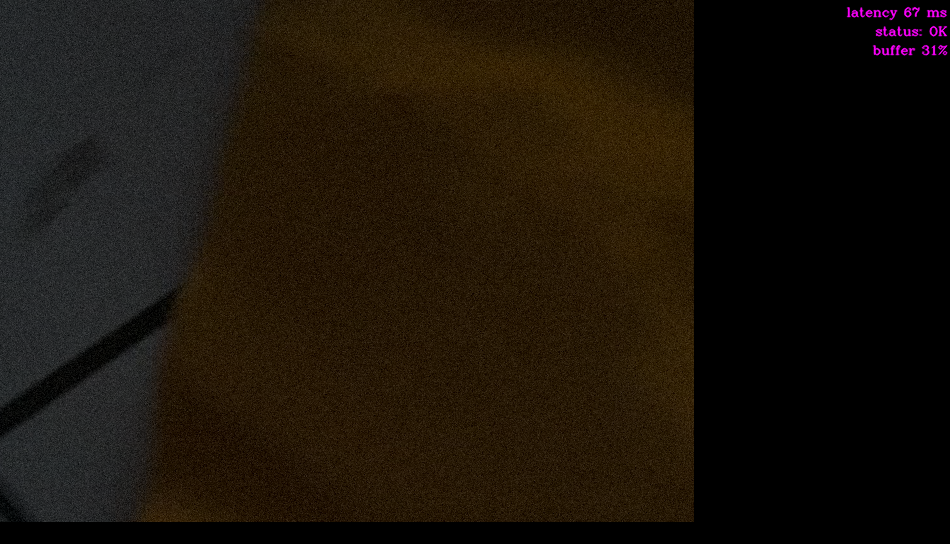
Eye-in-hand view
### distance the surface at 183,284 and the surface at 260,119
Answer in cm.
2.8 centimeters

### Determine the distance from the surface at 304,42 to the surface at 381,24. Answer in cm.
1.2 centimeters

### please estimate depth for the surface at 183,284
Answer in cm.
15.8 centimeters

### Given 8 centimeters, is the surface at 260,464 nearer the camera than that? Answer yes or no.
No

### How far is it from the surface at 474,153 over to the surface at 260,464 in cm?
6.0 centimeters

